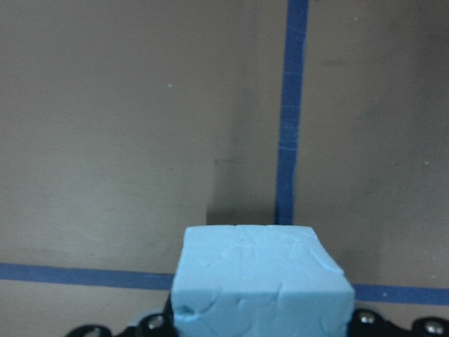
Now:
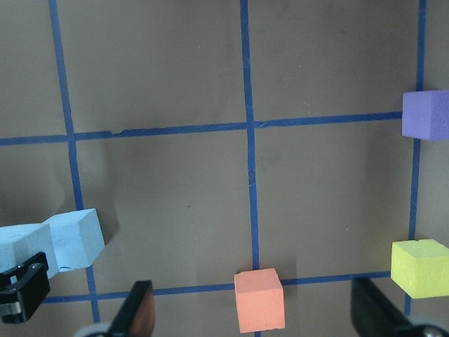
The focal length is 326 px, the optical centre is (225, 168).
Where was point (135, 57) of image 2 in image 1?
[6, 91]
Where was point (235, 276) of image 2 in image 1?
out of view
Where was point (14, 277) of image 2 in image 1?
on the gripper
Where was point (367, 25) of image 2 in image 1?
out of view
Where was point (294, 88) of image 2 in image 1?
[402, 214]
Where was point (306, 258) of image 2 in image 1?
out of view
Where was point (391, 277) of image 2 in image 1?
out of view
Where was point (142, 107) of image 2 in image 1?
[16, 213]
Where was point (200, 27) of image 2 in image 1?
[178, 30]
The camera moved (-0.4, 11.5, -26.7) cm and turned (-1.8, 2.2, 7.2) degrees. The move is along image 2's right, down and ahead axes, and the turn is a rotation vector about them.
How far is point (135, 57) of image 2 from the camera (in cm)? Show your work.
In image 1: (6, 91)
Lens distortion: small
With the camera's turn undone = (6, 91) rotated by (1.8, -2.2, -7.2) degrees = (-23, 108)
Shift in x = -23 - 135 = -158 px
Pixels from centre = -23 - 225 = -248 px
Depth = (focal length · move right - pixels from centre · move ahead) / shift = (326 · (-0.4) - (-248) · (-26.7)) / (-158) = (-130.4 - 6621.6) / (-158) = -6752 / (-158) = 42.7 cm
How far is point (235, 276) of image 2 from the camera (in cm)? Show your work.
In image 1: out of view, so can't triangulate
Estimated depth ≈ 48.1 cm
